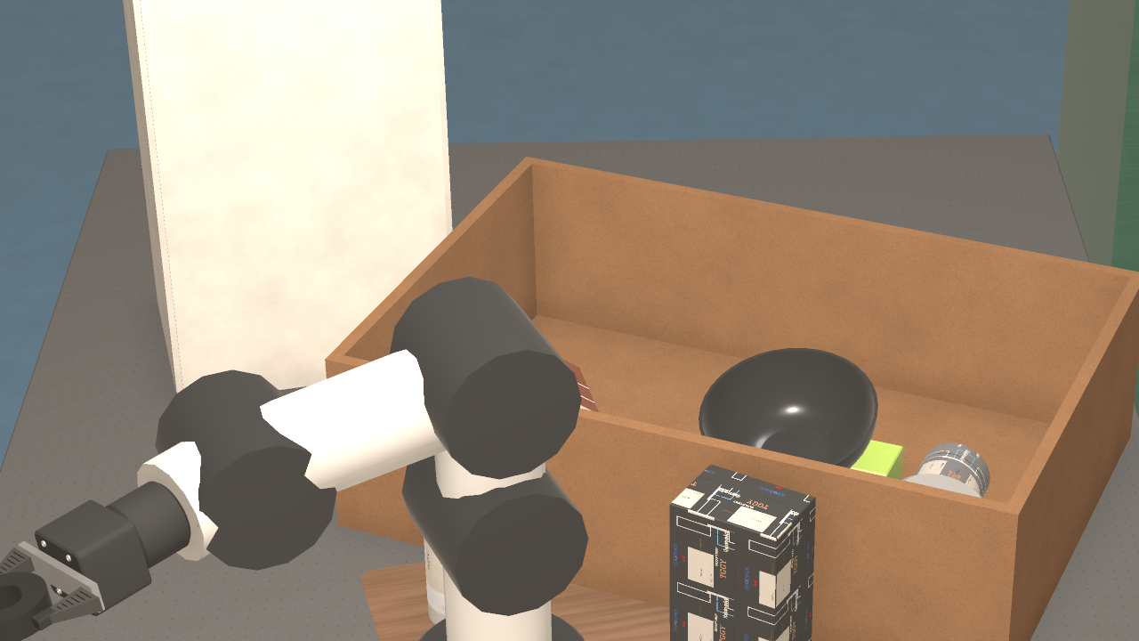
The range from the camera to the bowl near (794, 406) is 2.41 m.
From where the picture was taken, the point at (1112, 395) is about 2.34 m away.
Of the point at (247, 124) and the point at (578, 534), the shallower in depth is the point at (578, 534).
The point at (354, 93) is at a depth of 2.43 m.
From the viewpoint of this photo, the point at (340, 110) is 2.43 m away.
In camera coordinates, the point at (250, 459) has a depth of 1.99 m.
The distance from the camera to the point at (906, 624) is 2.16 m.
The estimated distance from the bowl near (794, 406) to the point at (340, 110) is 0.48 m.
